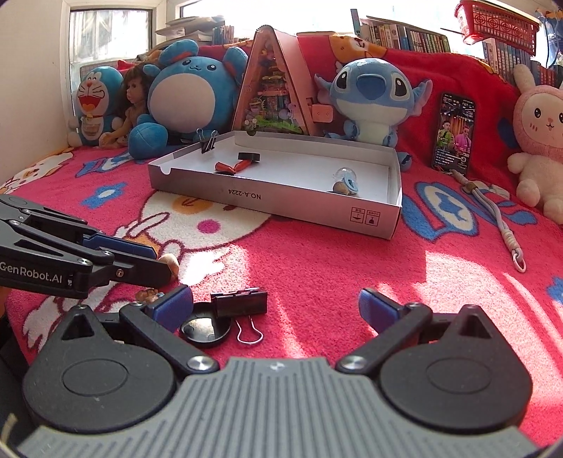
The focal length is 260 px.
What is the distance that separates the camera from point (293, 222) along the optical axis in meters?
0.250

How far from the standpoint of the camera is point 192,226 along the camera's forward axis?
240 mm

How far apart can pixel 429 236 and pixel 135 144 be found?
471 mm

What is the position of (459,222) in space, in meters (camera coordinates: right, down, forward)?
(0.206, -0.003, 0.248)

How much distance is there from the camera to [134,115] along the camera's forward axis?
1.758 ft

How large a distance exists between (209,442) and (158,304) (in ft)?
0.236

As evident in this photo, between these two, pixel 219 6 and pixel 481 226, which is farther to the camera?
pixel 219 6

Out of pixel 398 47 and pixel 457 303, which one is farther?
pixel 398 47

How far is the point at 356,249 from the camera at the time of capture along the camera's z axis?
216 mm

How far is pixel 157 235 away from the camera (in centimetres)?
22.8

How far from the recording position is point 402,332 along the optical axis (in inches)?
2.73

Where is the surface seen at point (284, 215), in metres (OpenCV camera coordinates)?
(0.006, -0.009, 0.255)

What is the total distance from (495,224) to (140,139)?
563 mm

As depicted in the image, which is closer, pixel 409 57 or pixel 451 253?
pixel 451 253

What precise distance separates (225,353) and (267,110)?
43.7 centimetres

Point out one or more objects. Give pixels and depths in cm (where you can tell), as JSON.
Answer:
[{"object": "round black cap", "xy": [204, 331], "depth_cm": 14.2}, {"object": "corded strap", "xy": [508, 236]}, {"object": "knob", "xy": [171, 262], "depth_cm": 17.5}, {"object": "black binder clip", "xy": [241, 303], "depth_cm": 15.1}]

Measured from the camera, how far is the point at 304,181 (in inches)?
13.13

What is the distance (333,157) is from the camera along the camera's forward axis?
1.393ft
